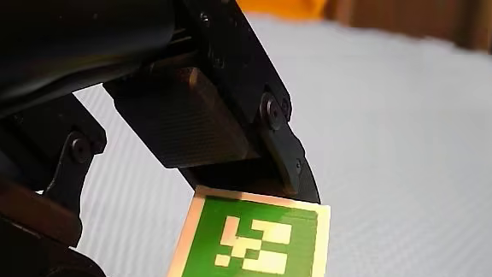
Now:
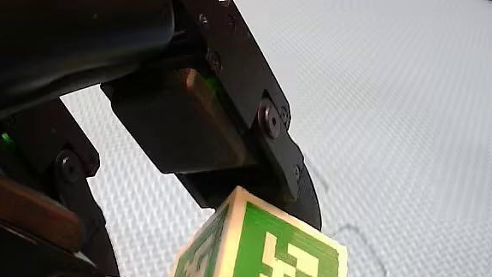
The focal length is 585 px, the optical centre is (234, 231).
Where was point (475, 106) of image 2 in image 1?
out of view
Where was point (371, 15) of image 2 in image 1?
out of view
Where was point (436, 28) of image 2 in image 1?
out of view
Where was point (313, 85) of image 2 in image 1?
out of view
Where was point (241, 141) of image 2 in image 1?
moved
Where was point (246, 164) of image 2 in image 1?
moved
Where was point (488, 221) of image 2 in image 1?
out of view
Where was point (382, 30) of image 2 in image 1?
out of view
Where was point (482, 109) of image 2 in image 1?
out of view
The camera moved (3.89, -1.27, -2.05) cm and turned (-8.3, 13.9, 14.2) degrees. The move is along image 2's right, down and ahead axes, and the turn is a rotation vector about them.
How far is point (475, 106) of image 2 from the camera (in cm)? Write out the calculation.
Same point in image 1: out of view, so can't triangulate
Depth by eye ≈ 35.4 cm
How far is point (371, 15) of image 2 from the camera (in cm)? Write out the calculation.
Same point in image 1: out of view, so can't triangulate
Depth by eye ≈ 45.3 cm
